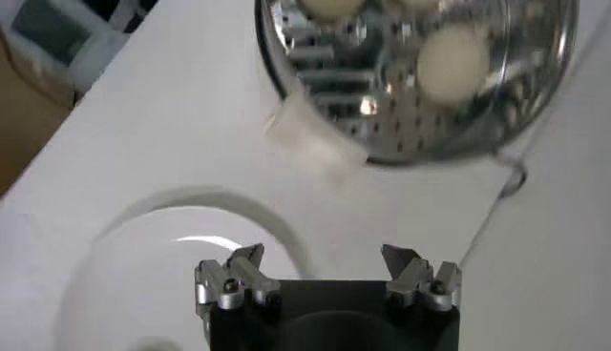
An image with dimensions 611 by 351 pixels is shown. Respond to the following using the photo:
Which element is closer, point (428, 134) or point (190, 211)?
point (428, 134)

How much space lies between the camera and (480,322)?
52.2cm

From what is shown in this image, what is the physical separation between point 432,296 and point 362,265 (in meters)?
0.346

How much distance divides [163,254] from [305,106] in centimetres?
30.3

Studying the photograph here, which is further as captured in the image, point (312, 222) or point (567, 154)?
point (567, 154)

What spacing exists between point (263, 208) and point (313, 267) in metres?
0.116

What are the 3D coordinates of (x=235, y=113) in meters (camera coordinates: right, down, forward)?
(-0.104, -0.089, 0.442)

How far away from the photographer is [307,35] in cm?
31.2

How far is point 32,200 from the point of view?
395 millimetres

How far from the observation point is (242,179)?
17.51 inches

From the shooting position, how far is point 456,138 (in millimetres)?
334

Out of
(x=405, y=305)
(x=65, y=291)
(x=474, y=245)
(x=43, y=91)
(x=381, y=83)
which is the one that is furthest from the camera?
(x=43, y=91)

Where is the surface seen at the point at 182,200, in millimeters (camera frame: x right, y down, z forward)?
(-174, 33, 430)

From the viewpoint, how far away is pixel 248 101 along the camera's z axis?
17.53 inches

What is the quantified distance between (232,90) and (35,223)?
12.04 inches

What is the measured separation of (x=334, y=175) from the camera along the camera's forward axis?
0.888 ft

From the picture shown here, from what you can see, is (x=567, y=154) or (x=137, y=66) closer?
(x=137, y=66)

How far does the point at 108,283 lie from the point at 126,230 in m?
0.078

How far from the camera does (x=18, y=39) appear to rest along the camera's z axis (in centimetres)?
82.2

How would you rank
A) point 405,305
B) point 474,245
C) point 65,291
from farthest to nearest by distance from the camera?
point 474,245, point 65,291, point 405,305

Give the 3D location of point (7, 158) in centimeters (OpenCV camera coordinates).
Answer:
(-97.0, -5.8, 99.7)

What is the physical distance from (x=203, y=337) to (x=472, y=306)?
0.428m

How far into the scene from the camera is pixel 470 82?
0.305 m
